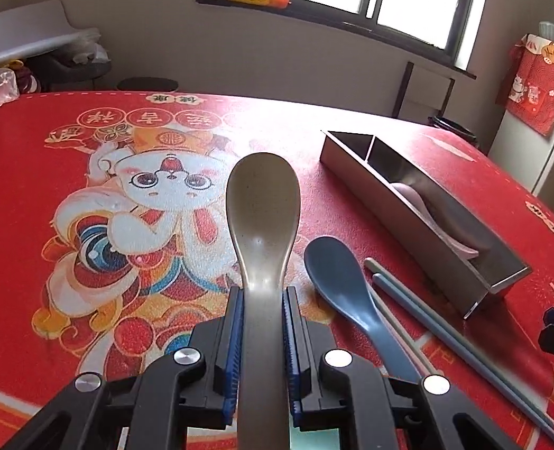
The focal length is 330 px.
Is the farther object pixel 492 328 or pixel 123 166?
pixel 123 166

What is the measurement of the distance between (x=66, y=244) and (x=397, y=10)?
5.808ft

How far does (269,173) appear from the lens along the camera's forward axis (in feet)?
0.54

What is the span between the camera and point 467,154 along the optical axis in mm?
652

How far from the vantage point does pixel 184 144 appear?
0.38m

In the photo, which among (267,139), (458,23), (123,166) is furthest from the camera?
(458,23)

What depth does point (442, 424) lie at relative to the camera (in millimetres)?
55

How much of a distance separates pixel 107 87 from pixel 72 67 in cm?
32.3

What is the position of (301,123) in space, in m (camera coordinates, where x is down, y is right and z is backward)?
(-0.168, 0.041, -0.523)

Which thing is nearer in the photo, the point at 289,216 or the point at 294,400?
the point at 294,400

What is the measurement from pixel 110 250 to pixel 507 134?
2130mm

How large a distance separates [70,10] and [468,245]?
1372 mm

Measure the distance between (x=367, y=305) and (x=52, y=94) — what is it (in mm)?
593

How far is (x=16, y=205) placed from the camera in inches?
8.70

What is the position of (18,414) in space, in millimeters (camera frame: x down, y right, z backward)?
(99, -128, -104)

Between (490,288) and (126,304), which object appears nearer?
(126,304)

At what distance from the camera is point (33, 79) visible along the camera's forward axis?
609mm

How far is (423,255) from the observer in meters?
0.27

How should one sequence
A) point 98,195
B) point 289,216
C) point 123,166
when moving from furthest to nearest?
point 123,166, point 98,195, point 289,216

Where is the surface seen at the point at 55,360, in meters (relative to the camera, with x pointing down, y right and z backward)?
(0.077, -0.120, -0.138)

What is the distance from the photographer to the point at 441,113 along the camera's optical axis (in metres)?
1.62

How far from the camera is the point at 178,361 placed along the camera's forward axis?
78 mm

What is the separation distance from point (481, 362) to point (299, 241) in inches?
7.10
